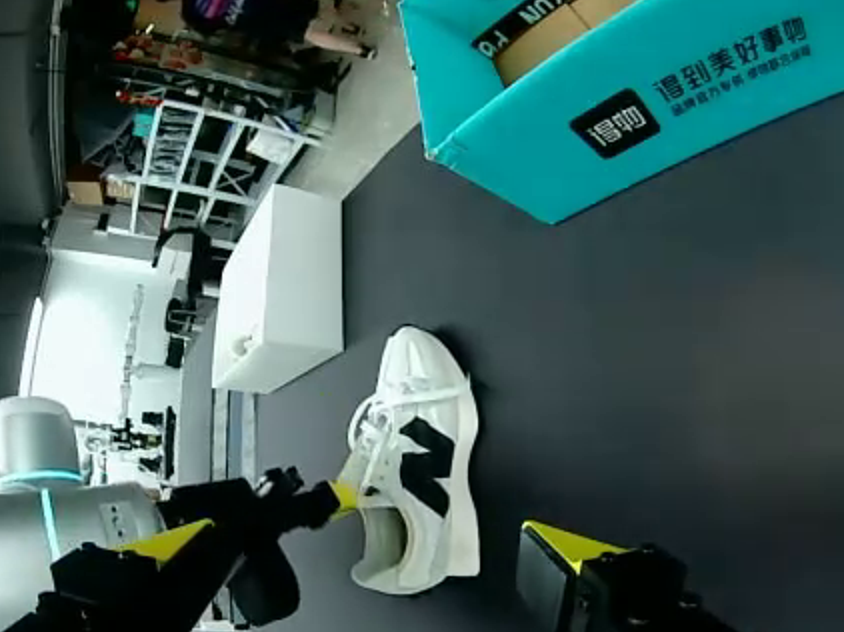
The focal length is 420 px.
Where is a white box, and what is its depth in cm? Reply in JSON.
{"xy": [281, 319], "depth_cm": 63.5}
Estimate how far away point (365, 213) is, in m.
0.68
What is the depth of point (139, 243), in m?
4.47
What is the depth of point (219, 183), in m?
3.97
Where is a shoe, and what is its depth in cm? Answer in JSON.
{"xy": [413, 433], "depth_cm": 40.8}
